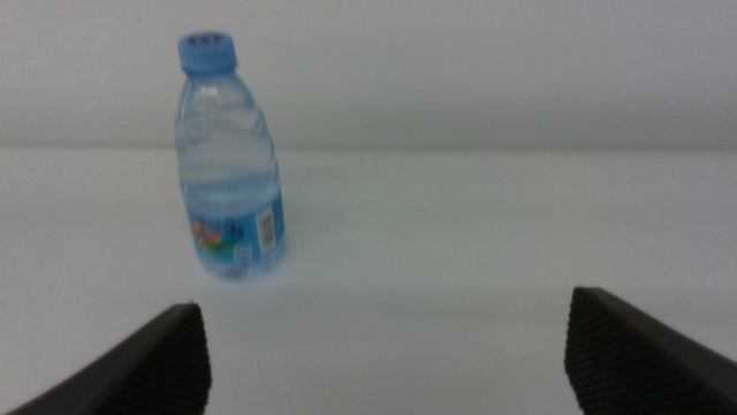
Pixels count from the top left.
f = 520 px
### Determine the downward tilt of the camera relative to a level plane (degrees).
34°

